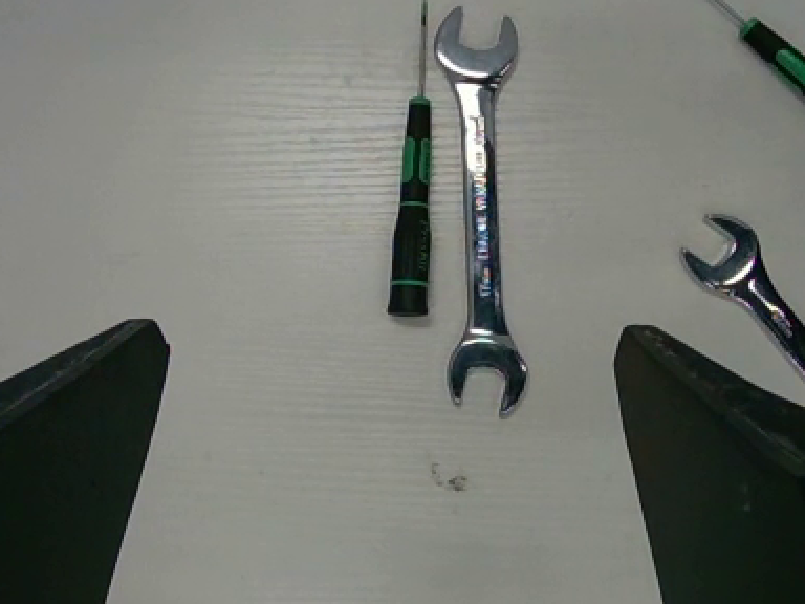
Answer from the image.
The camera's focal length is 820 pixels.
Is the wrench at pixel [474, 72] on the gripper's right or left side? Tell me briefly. That's right.
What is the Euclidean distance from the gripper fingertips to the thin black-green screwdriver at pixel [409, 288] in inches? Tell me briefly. It's 7.6 inches.
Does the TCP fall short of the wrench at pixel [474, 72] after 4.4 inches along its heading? yes
